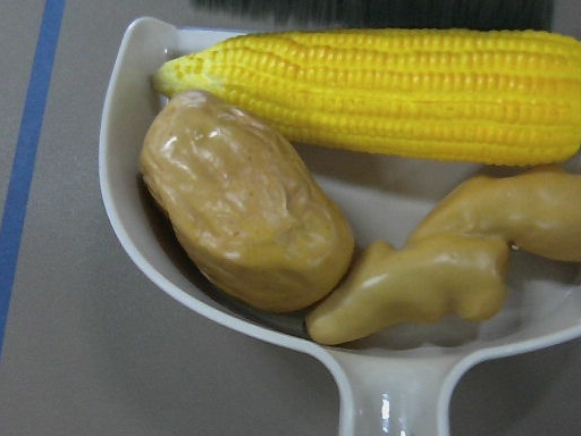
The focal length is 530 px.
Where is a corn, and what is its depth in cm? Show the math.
Pixel: (500, 98)
Edges: (410, 156), (412, 30)
Apparent size = sqrt((412 - 410)^2 + (156 - 30)^2) = 126 px
Physical size: about 4.9 cm
Distance = focal length * physical size / apparent size = 530 * 4.9 / 126 = 20.6 cm
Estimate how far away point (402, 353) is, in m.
0.215
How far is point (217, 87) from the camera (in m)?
0.217
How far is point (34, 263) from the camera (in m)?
0.228
